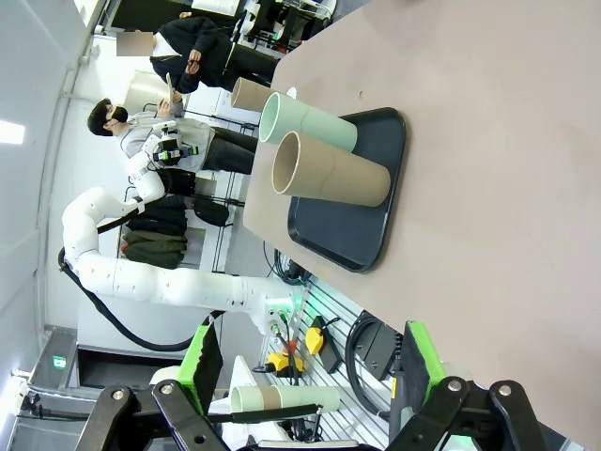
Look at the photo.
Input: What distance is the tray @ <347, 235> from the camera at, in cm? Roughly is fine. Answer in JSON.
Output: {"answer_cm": 58}
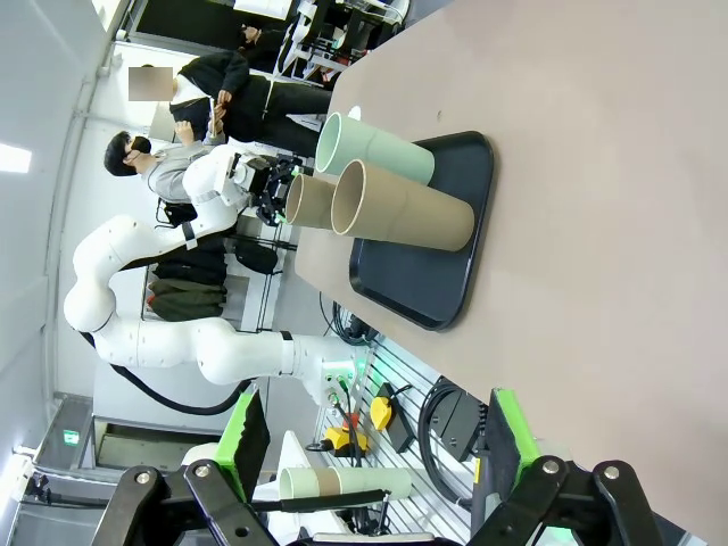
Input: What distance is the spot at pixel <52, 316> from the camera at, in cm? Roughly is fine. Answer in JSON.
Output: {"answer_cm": 345}
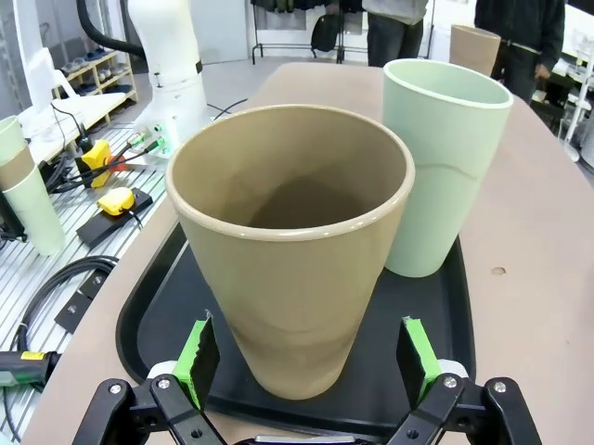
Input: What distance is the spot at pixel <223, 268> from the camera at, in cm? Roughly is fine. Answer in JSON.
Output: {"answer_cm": 10}
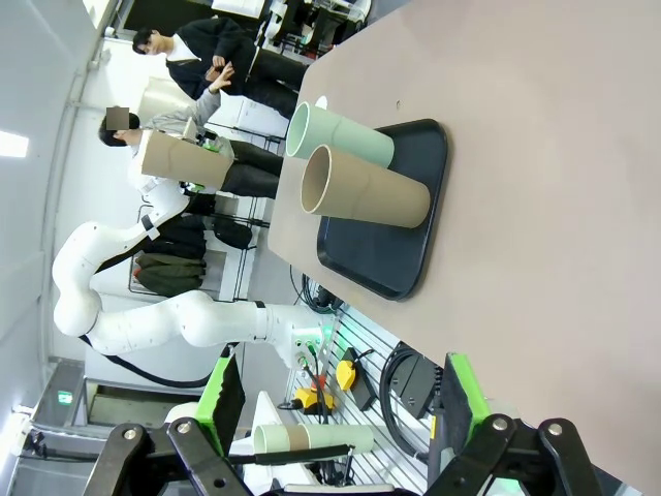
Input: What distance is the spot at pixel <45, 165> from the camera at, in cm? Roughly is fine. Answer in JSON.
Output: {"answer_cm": 287}
